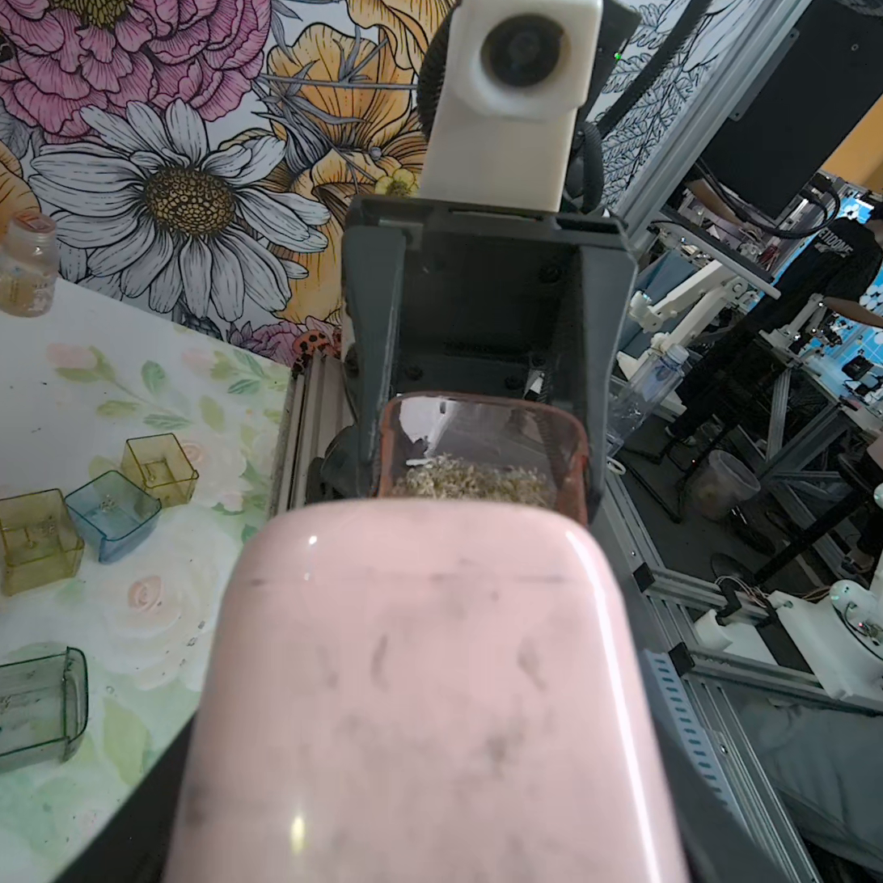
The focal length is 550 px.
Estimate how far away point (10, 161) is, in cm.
62.8
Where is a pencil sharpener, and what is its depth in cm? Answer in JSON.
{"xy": [441, 700], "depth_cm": 5.5}
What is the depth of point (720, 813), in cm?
5.9
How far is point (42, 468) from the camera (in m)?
0.465
